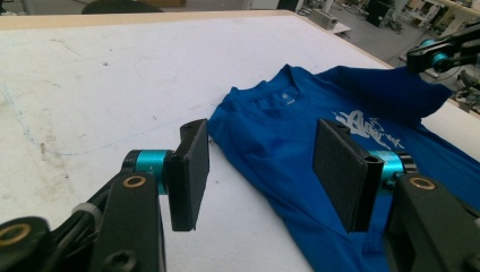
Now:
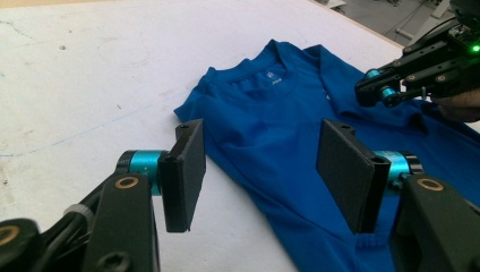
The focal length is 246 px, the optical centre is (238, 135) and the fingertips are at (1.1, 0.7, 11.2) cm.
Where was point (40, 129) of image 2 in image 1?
[91, 134]
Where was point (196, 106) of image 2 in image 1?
[225, 121]
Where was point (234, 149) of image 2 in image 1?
[257, 159]
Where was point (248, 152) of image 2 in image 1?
[268, 162]
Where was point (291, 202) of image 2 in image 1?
[306, 207]
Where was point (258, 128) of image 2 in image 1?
[276, 143]
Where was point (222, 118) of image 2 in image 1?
[247, 132]
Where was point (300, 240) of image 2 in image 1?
[313, 241]
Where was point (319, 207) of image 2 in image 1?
[330, 214]
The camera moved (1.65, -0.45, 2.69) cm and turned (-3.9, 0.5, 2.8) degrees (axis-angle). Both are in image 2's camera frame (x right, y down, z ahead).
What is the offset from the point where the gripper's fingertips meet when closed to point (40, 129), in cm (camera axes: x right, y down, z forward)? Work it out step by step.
In image 1: (91, 134)
Lens distortion: small
With the camera's turn undone = (91, 134) rotated by (3.9, -0.5, -2.8) degrees = (88, 124)
Shift in x = 88 - 40 = 48 px
Pixels from centre = 88 - 238 = -150 px
Depth = (focal length * move right - pixels from centre * move ahead) / shift = (246 * 1.65 - (-150) * 2.69) / 48 = (405.9 - (-403.5)) / 48 = 809.4 / 48 = 16.9 cm
Right of the camera ≈ -13.8 cm
Down from the camera ≈ -0.4 cm
Offset = (right, down, depth) - fingertips = (-13.8, -0.4, 16.9) - (1.1, 0.7, 11.2) = (-14.9, -1.1, 5.7) cm
Would the fingertips close on that exact spot? no
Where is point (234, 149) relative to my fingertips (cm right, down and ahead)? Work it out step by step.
In image 1: (257, 159)
Lens distortion: small
With the camera's turn undone = (257, 159) rotated by (3.9, -0.5, -2.8) degrees = (256, 141)
Shift in x = 256 - 234 = 22 px
Pixels from centre = 256 - 238 = 18 px
Depth = (focal length * move right - pixels from centre * move ahead) / shift = (246 * 1.65 - 18 * 2.69) / 22 = (405.9 - 48.42) / 22 = 357.48 / 22 = 16.2 cm
Right of the camera = (x - centre x) * depth / focal length = (234 - 238) * 16.2 / 246 = -0.3 cm
Down from the camera = (y - centre y) * depth / focal length = (149 - 135) * 16.2 / 246 = 0.9 cm
Offset = (right, down, depth) - fingertips = (-0.3, 0.9, 16.2) - (1.1, 0.7, 11.2) = (-1.4, 0.2, 5.0) cm
Would the fingertips close on that exact spot? no
